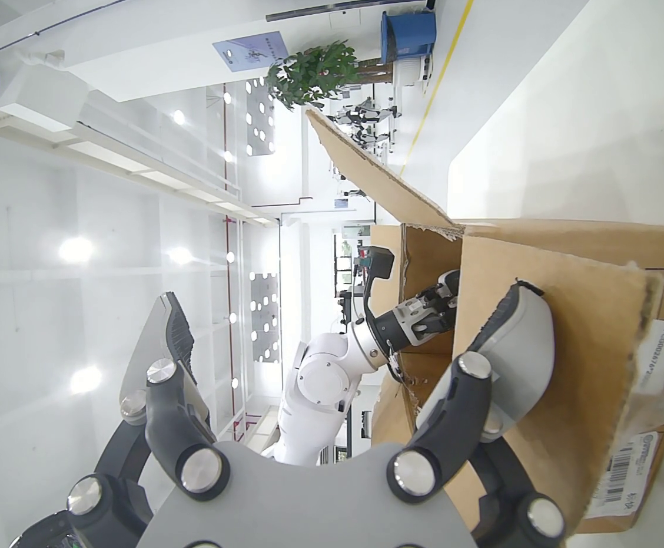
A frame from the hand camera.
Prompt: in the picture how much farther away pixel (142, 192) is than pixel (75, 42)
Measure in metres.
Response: 1.75 m.

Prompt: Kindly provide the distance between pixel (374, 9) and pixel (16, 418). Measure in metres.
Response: 5.05 m.

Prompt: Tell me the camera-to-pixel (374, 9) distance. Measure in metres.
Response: 2.08 m.

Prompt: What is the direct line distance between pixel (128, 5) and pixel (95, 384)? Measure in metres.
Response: 4.15 m.

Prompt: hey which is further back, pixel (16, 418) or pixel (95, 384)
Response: Pixel (95, 384).

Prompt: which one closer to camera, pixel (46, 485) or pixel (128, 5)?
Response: Pixel (128, 5).

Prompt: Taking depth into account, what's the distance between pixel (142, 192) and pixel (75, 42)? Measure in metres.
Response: 2.07 m.

